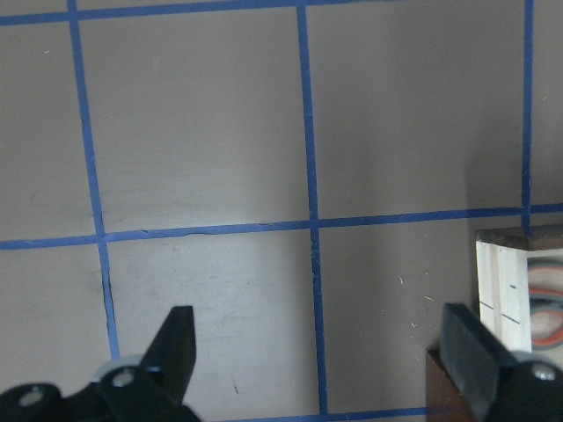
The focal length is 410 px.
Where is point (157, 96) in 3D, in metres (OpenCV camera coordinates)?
(-0.138, -0.120, 0.435)

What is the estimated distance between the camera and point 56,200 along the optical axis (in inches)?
17.58

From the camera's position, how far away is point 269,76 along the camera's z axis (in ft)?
1.430

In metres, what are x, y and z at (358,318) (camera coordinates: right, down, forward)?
(0.081, 0.126, 0.475)

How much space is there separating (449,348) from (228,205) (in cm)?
34.5

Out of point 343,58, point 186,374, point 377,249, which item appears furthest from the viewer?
point 377,249

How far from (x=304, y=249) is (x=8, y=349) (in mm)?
358

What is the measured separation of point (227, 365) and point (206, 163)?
0.767 feet

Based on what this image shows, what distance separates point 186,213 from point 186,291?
89 millimetres

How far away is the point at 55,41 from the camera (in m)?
0.425

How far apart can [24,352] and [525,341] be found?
1.714ft

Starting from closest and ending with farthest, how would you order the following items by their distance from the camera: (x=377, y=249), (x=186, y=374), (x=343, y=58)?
(x=186, y=374) → (x=343, y=58) → (x=377, y=249)

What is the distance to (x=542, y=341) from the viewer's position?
0.388 meters

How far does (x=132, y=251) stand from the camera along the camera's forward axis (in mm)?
456

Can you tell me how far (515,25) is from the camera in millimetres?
435

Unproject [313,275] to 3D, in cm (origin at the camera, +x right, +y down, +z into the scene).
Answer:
(2.8, 7.5, 46.6)

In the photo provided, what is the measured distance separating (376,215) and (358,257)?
5.1 cm

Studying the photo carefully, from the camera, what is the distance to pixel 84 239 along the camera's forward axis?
0.453 meters

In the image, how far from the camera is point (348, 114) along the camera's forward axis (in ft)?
1.455

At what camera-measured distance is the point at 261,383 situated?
0.483 meters

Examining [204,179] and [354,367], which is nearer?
[204,179]

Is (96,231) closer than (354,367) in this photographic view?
Yes

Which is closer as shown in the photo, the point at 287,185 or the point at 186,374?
the point at 186,374
